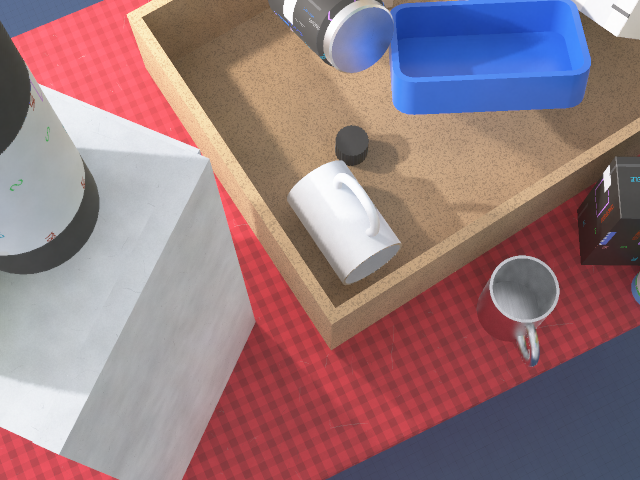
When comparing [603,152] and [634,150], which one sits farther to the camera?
[634,150]

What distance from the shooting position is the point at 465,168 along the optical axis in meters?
1.12

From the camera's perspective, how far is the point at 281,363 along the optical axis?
105.1 centimetres

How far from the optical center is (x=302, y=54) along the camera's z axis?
1163 millimetres

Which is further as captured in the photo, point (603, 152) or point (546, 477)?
point (546, 477)

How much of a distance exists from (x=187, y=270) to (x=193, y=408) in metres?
0.26

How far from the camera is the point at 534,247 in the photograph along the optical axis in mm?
1091

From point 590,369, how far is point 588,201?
0.96 metres

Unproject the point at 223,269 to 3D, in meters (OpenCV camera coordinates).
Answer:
(-0.079, 0.024, 0.808)

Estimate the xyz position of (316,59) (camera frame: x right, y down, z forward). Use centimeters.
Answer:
(-0.4, -21.2, 116.1)

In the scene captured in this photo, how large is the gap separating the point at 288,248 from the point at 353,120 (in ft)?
0.77

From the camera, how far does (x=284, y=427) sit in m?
1.03

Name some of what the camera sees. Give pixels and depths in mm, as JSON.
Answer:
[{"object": "jar", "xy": [340, 29], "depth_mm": 967}, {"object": "tray", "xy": [487, 50], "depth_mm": 1062}]

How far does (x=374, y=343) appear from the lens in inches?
41.64

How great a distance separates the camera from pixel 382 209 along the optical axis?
1.10m

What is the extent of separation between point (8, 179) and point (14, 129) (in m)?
0.03

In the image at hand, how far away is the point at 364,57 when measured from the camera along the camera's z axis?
1.01 meters

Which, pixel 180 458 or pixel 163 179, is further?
pixel 180 458
